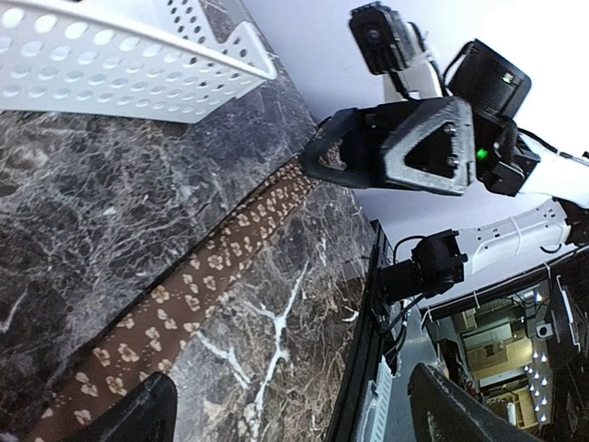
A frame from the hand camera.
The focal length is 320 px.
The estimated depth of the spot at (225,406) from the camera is 176 millimeters.
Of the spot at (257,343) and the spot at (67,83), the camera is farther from the spot at (257,343).
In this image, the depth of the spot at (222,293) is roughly 209 millimeters.
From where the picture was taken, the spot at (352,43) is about 575 millimeters away.
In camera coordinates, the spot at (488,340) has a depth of 3172 millimeters.
